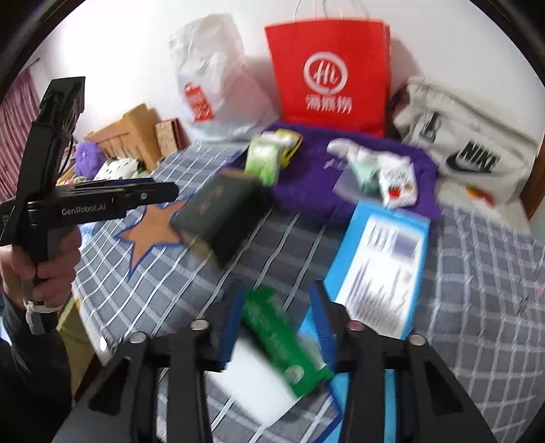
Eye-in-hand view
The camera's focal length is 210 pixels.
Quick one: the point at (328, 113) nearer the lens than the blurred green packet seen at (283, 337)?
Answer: no
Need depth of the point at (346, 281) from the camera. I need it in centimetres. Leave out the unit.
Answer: 16.8
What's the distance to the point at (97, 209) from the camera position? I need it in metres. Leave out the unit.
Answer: 0.096
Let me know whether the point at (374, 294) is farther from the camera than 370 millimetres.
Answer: no
